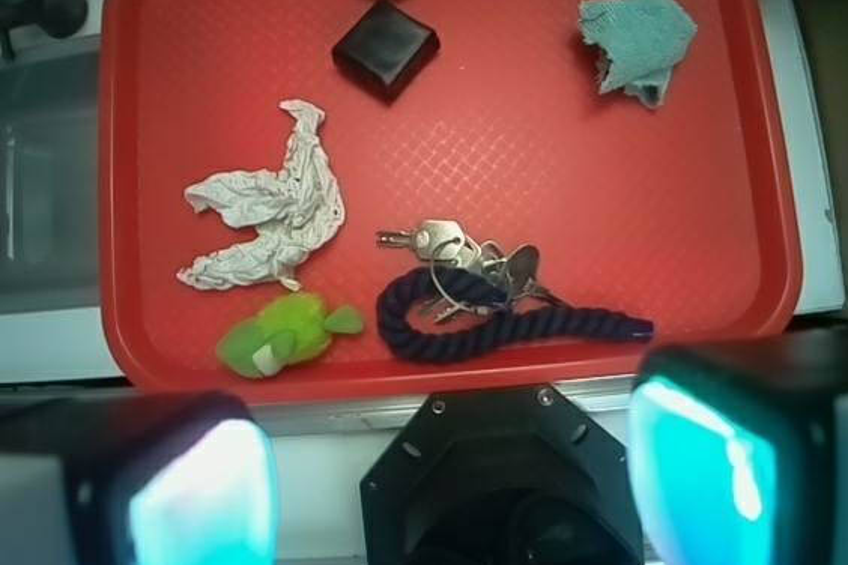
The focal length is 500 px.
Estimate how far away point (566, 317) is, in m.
0.279
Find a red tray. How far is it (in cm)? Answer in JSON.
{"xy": [751, 104], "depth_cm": 29.6}
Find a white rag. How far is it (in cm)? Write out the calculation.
Pixel: (268, 212)
Endpoints: (185, 195), (340, 195)
Apparent size = 340 - 185 = 155 px
Actual size: about 9.0 cm
Distance = focal length * actual size / apparent size = 500 * 9.0 / 155 = 29.0 cm
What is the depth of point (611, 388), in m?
0.282
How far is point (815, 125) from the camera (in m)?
0.307
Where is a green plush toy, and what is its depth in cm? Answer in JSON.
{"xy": [280, 332], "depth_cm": 26.8}
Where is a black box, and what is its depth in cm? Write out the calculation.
Pixel: (385, 50)
Endpoints: (357, 82), (411, 18)
Apparent size = sqrt((411 - 357)^2 + (82 - 18)^2) = 84 px
Actual size: about 4.8 cm
Distance = focal length * actual size / apparent size = 500 * 4.8 / 84 = 28.6 cm
